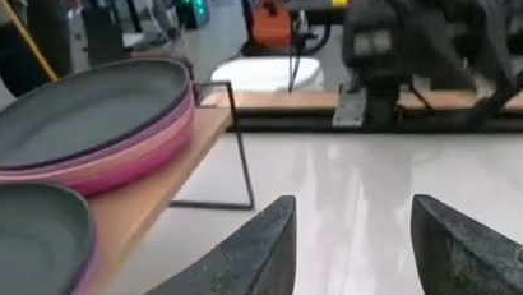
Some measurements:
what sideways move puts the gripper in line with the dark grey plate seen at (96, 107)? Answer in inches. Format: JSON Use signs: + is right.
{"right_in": -9.5}
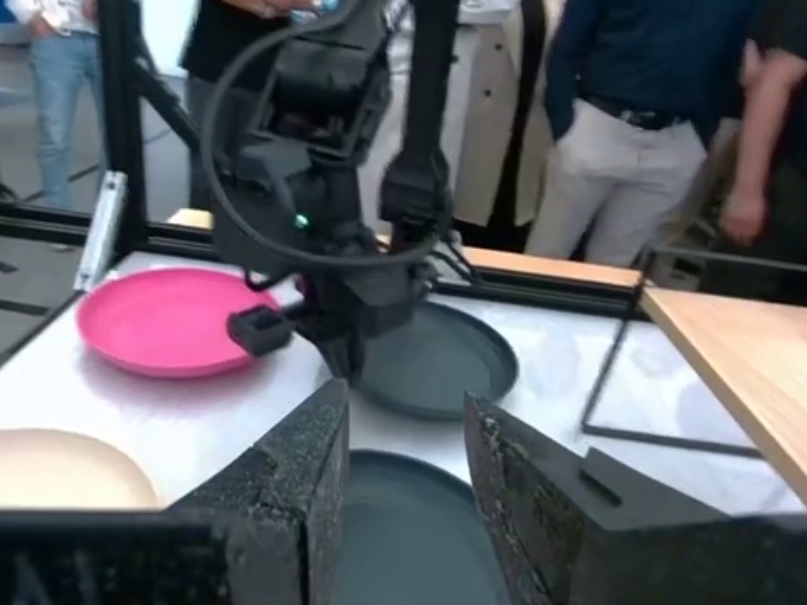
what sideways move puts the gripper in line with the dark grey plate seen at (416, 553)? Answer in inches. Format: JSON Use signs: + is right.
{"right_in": 1.4}
